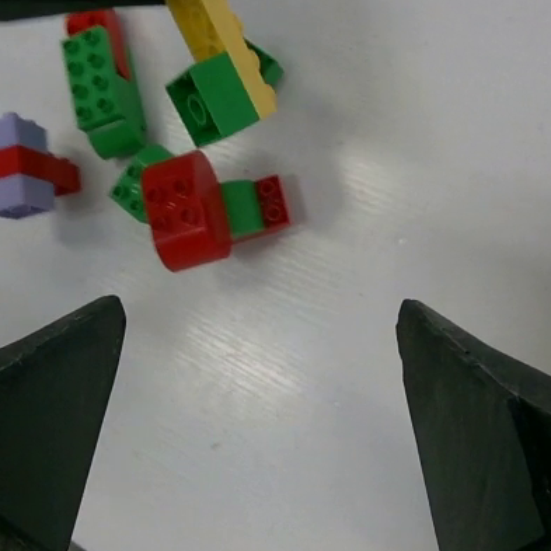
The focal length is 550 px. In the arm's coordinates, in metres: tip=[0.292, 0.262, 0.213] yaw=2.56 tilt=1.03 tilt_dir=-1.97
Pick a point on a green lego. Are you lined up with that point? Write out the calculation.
Green lego: at (240, 194)
Where the gripper would land if it went straight down: (361, 313)
Offset right in the picture ≈ -0.066 m
Offset up in the picture ≈ 0.070 m
Picture right, in the arm's axes = (cos(yaw), sin(yaw)) = (cos(2.56), sin(2.56)) = (-0.836, 0.549)
Picture up, in the arm's axes = (-sin(yaw), cos(yaw)) = (-0.549, -0.836)
Move = offset right × picture right + offset up × picture up = -0.066 × (-0.836, 0.549) + 0.070 × (-0.549, -0.836) = (0.017, -0.095) m
Target = tip + move = (0.292, 0.262) + (0.017, -0.095) = (0.309, 0.167) m
Length of the move = √(0.017² + (-0.095)²) = 0.097 m
Lined up (within 0.02 m)? 0.097 ≥ 0.02, so no
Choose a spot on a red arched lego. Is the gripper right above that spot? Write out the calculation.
Red arched lego: at (180, 187)
Where the gripper would land if it went straight down: (361, 313)
Offset right in the picture ≈ -0.084 m
Offset up in the picture ≈ 0.067 m
Picture right, in the arm's axes = (cos(yaw), sin(yaw)) = (cos(2.56), sin(2.56)) = (-0.836, 0.549)
Picture up, in the arm's axes = (-sin(yaw), cos(yaw)) = (-0.549, -0.836)
Move = offset right × picture right + offset up × picture up = -0.084 × (-0.836, 0.549) + 0.067 × (-0.549, -0.836) = (0.033, -0.102) m
Target = tip + move = (0.292, 0.262) + (0.033, -0.102) = (0.325, 0.160) m
Length of the move = √(0.033² + (-0.102)²) = 0.107 m
Lined up (within 0.02 m)? 0.107 ≥ 0.02, so no
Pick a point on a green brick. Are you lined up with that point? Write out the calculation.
Green brick: at (212, 100)
Where the gripper would land if it went straight down: (361, 313)
Offset right in the picture ≈ -0.039 m
Offset up in the picture ≈ 0.085 m
Picture right, in the arm's axes = (cos(yaw), sin(yaw)) = (cos(2.56), sin(2.56)) = (-0.836, 0.549)
Picture up, in the arm's axes = (-sin(yaw), cos(yaw)) = (-0.549, -0.836)
Move = offset right × picture right + offset up × picture up = -0.039 × (-0.836, 0.549) + 0.085 × (-0.549, -0.836) = (-0.014, -0.092) m
Target = tip + move = (0.292, 0.262) + (-0.014, -0.092) = (0.278, 0.170) m
Length of the move = √((-0.014)² + (-0.092)²) = 0.093 m
Lined up (within 0.02 m)? 0.093 ≥ 0.02, so no
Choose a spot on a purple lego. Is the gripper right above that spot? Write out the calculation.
Purple lego: at (18, 196)
Where the gripper would land if it went straight down: (361, 313)
Offset right in the picture ≈ -0.197 m
Offset up in the picture ≈ 0.069 m
Picture right, in the arm's axes = (cos(yaw), sin(yaw)) = (cos(2.56), sin(2.56)) = (-0.836, 0.549)
Picture up, in the arm's axes = (-sin(yaw), cos(yaw)) = (-0.549, -0.836)
Move = offset right × picture right + offset up × picture up = -0.197 × (-0.836, 0.549) + 0.069 × (-0.549, -0.836) = (0.127, -0.166) m
Target = tip + move = (0.292, 0.262) + (0.127, -0.166) = (0.419, 0.096) m
Length of the move = √(0.127² + (-0.166)²) = 0.209 m
Lined up (within 0.02 m)? 0.209 ≥ 0.02, so no
